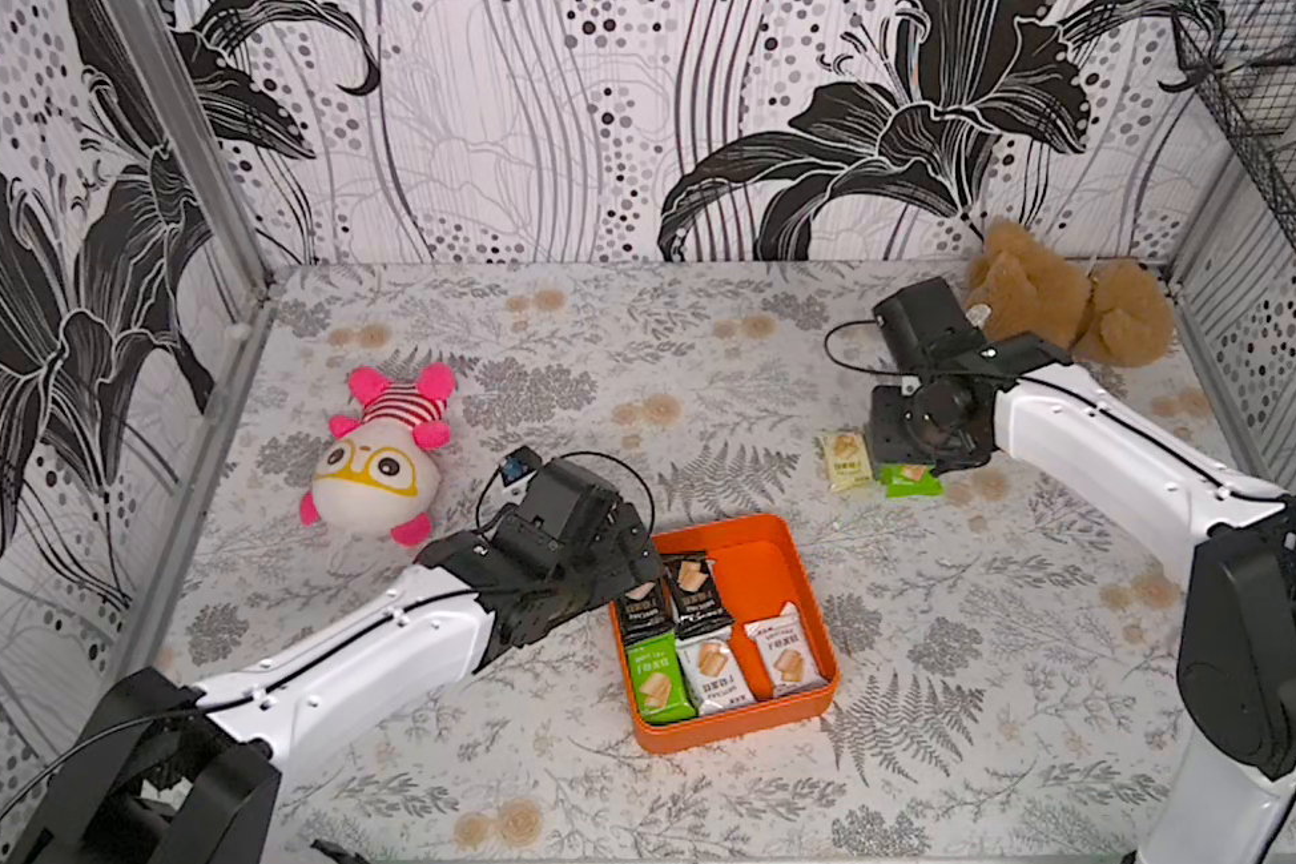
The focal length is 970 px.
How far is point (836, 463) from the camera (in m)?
1.035
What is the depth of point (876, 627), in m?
0.933
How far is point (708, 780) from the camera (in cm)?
84.3
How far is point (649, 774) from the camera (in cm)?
85.0
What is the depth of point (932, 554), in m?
0.987
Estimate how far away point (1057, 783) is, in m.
0.838
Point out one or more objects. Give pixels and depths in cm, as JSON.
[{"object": "pink white plush toy", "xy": [373, 463], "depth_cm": 96.4}]
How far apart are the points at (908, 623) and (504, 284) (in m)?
0.634
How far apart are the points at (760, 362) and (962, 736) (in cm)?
46.3
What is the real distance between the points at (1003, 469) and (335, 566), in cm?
70.3
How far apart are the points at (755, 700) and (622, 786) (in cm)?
13.6
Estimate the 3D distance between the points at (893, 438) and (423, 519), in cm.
47.1
